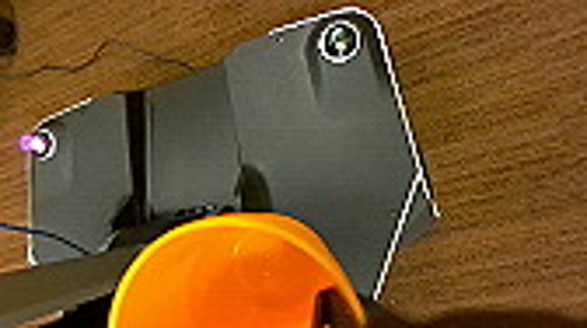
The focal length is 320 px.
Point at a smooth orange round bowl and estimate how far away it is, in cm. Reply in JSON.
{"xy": [235, 270], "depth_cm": 15.8}
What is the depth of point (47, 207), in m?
0.552
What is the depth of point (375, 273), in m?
0.376
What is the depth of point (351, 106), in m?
0.413
